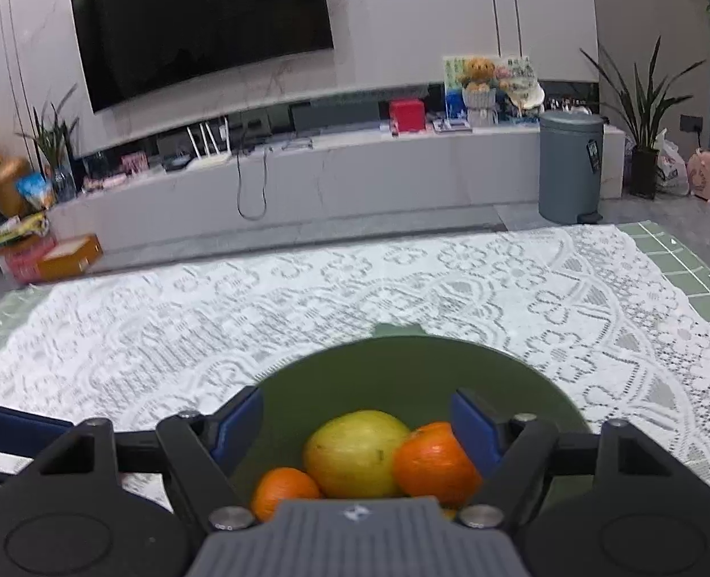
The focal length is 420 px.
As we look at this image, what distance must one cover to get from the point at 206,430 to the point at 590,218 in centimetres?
163.8

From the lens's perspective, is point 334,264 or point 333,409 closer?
point 333,409

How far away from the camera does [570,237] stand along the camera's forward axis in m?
0.505

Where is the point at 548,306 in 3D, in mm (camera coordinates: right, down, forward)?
(191, 18, 391)

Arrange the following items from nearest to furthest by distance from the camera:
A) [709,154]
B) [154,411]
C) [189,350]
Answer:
[154,411] → [189,350] → [709,154]

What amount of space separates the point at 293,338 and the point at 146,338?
0.604 ft

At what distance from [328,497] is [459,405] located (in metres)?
0.135

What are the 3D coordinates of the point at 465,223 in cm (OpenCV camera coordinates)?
(41.7, -24.5, 156.2)

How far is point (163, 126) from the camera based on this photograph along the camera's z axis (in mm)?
1836

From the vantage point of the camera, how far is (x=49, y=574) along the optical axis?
3.5 cm

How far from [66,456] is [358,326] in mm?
351

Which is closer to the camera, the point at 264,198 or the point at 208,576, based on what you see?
the point at 208,576

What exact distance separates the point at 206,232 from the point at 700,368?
1858 millimetres

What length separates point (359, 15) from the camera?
60.59 inches

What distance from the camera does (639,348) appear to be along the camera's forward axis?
313 millimetres

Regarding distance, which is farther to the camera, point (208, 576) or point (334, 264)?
point (334, 264)

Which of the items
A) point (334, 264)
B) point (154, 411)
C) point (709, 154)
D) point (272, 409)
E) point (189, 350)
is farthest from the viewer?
point (709, 154)

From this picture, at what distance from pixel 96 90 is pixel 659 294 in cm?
226.6

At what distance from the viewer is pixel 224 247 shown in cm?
171.5

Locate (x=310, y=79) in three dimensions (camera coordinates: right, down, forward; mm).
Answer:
(-195, -915, 1708)

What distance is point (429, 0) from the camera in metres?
1.488

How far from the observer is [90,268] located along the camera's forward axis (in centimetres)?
180.3

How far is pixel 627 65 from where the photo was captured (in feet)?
4.873
